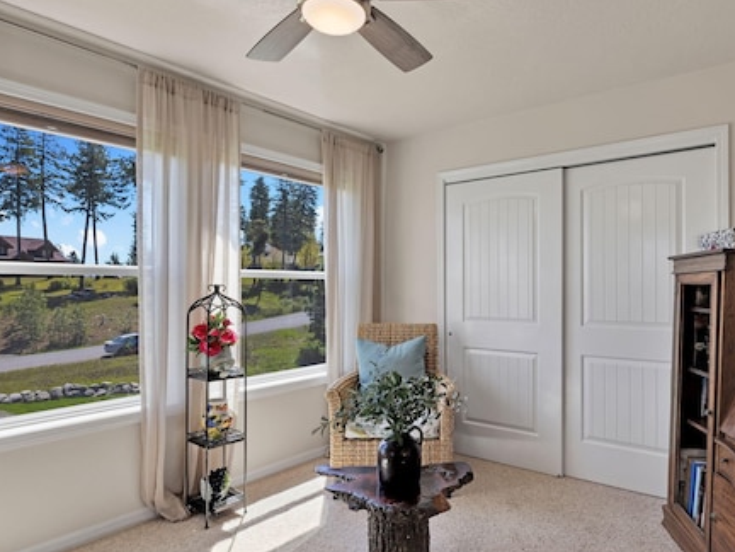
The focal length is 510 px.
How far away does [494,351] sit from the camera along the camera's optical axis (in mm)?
3740

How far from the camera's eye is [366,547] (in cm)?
252

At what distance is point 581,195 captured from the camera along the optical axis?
130 inches

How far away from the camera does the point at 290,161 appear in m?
3.82

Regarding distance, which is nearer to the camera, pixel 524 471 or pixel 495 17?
pixel 495 17

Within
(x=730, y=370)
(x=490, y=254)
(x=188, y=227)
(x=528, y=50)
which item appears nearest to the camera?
(x=730, y=370)

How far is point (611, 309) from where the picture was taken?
10.3 ft

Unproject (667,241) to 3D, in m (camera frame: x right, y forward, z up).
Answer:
(1.82, 2.90, 0.21)

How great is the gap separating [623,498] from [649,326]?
1.06 metres

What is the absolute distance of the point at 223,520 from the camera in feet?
9.57

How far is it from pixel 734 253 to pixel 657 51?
1209 millimetres

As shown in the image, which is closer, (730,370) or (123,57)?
(730,370)

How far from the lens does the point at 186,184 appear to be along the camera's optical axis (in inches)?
121

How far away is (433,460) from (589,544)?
998mm

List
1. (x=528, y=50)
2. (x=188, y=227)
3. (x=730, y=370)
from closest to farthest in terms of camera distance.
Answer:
(x=730, y=370) < (x=528, y=50) < (x=188, y=227)

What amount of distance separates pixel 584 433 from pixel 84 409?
2967mm

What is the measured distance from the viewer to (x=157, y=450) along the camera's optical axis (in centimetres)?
295

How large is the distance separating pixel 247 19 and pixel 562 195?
2177 mm

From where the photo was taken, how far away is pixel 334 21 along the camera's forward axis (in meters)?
1.74

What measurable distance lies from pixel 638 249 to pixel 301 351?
98.8 inches

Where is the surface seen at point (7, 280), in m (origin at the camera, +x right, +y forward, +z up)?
(-1.69, 2.66, -0.02)

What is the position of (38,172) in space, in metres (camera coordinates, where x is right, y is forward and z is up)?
(-1.62, 2.77, 0.51)
